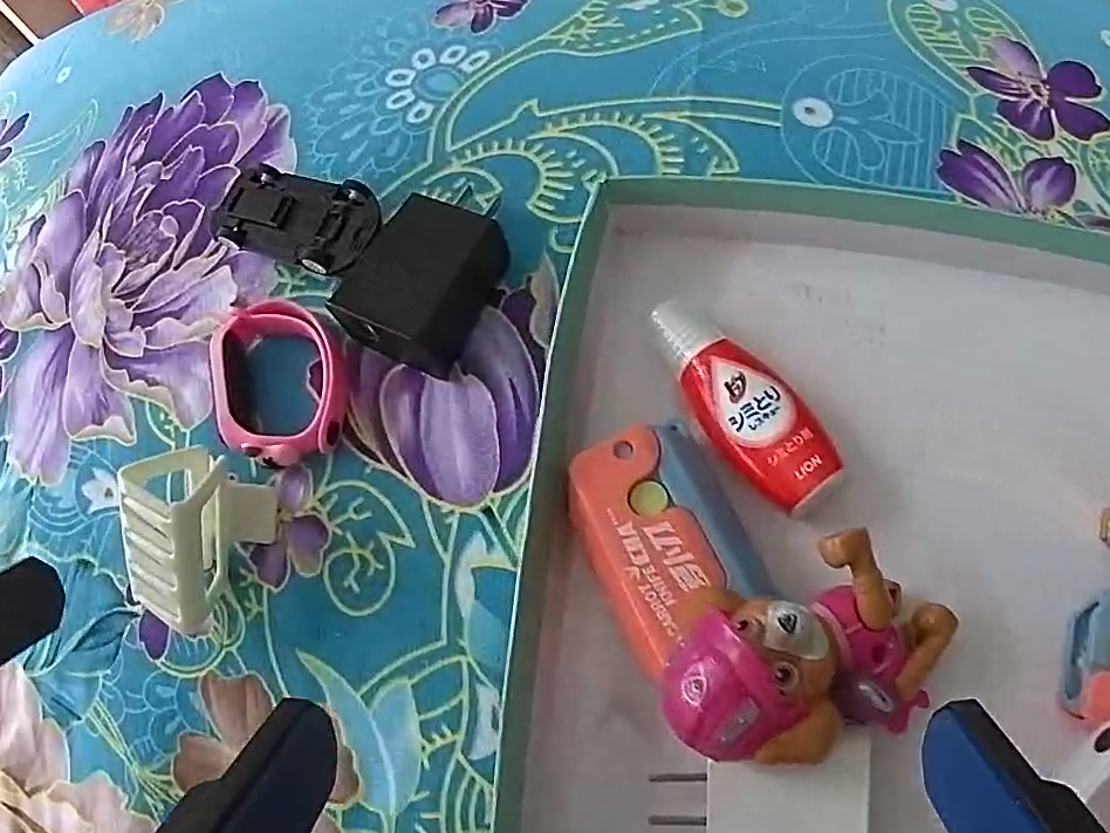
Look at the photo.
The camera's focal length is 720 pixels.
Imagine someone sliding the black charger over to the white tray at x=1036, y=282. Right or left, in the image?
=> right
If the robot picked up the black toy car, would it need to carry it left or right to reach the white tray at x=1036, y=282?
=> right
Moving the black toy car toward the white plug: is that a move to the left or to the right in this view?
=> right
Toward the white tray at x=1036, y=282 in the image: is the pink toy dog moved up or down?
=> up
